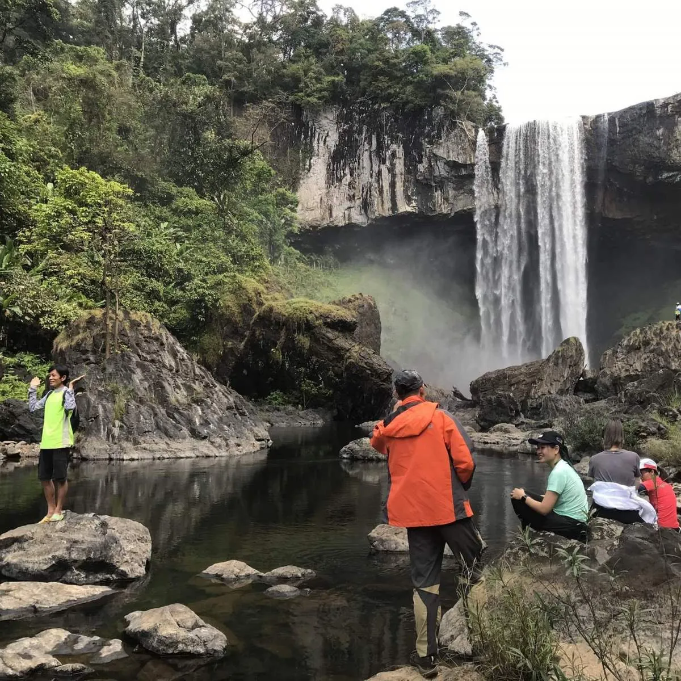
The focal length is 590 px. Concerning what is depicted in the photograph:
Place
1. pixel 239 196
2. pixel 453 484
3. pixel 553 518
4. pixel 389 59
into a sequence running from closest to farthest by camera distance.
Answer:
pixel 453 484 → pixel 553 518 → pixel 239 196 → pixel 389 59

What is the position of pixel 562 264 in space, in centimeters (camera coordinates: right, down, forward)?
(1447, -495, 3828)

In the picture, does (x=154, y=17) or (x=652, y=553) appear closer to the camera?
(x=652, y=553)

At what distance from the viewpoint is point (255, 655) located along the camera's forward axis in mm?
4020

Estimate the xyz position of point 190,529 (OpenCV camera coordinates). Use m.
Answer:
(-1.94, 2.45, 7.61)

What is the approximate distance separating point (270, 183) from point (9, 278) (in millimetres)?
24234

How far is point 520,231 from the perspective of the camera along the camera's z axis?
39.7 meters

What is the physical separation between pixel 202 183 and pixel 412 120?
17.5 metres

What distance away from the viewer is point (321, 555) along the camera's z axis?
6.66m

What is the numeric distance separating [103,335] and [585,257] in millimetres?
31732

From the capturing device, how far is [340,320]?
89.8 feet

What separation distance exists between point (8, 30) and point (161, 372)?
66.0ft

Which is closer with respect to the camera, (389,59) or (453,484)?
(453,484)

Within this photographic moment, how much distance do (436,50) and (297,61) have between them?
10.2 metres

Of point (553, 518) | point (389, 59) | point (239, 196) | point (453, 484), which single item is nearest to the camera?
point (453, 484)

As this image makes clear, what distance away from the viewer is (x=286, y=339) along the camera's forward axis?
26.6m

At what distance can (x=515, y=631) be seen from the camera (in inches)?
115

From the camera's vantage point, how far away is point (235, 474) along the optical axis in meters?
12.5

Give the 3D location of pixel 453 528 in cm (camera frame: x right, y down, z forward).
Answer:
(71, 119, 371)

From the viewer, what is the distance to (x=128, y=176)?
27.9 m

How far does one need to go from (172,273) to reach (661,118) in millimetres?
28676

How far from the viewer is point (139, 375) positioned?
16.5 meters

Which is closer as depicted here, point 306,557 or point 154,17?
point 306,557
